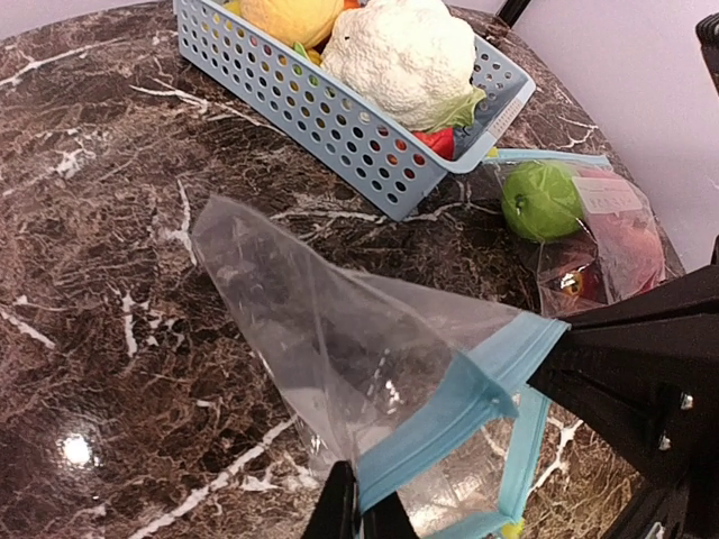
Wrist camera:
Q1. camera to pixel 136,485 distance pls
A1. 17.0 cm

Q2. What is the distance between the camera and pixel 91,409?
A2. 17.9 cm

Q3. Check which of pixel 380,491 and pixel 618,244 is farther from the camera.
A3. Pixel 618,244

